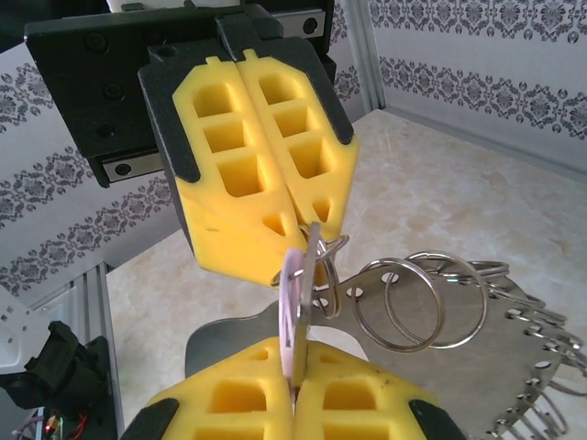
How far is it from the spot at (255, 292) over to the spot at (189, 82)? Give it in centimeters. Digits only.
49.0
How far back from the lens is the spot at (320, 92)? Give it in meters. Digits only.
0.104
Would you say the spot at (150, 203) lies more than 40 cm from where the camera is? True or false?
True
